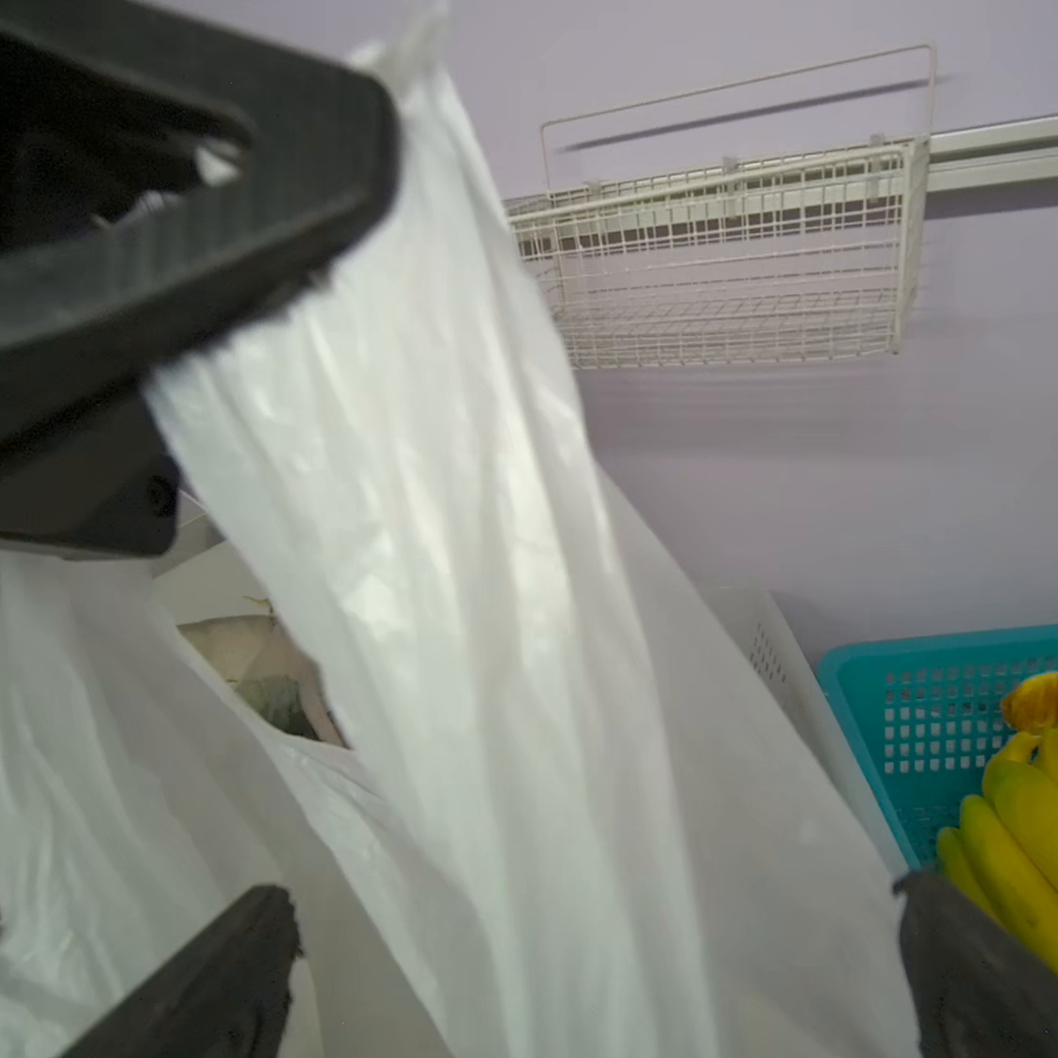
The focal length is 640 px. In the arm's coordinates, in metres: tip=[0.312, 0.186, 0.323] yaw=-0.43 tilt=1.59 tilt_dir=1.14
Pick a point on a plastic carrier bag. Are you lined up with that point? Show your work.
Plastic carrier bag: at (374, 461)
Spot straight below the gripper: (579, 910)
Error right in the image: about -0.013 m
Error up in the image: about 0.002 m
Image right, in the arm's axes = (cos(yaw), sin(yaw)) = (cos(-0.43), sin(-0.43)) = (0.909, -0.417)
Image up, in the arm's axes = (-sin(yaw), cos(yaw)) = (0.417, 0.909)
Move = error right * image right + error up * image up = -0.013 * (0.909, -0.417) + 0.002 * (0.417, 0.909) = (-0.011, 0.007) m
New position = tip + move = (0.312, 0.186) + (-0.011, 0.007) = (0.301, 0.193) m
Length of the move = sqrt((-0.011)^2 + 0.007^2) = 0.013 m
Lined up (within 0.02 m)? 0.013 < 0.02, so yes
